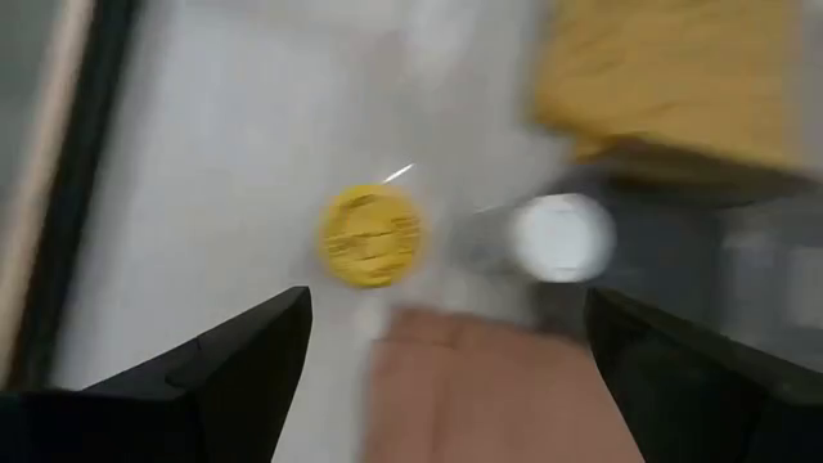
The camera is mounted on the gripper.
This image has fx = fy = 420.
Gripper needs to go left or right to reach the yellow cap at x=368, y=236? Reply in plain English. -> In this image, the yellow cap at x=368, y=236 sits on the gripper's left.
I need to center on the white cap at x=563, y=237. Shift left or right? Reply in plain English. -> In the photo, the white cap at x=563, y=237 is found to the right of the gripper.
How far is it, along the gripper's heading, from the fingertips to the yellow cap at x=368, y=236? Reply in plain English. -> Depth-wise, along the approach, the yellow cap at x=368, y=236 lies in front of the fingers by 8.3 cm.
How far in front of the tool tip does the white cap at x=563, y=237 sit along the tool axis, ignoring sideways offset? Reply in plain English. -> In the pointing direction, the distance still to close between the jaws and the white cap at x=563, y=237 is 10.0 cm.
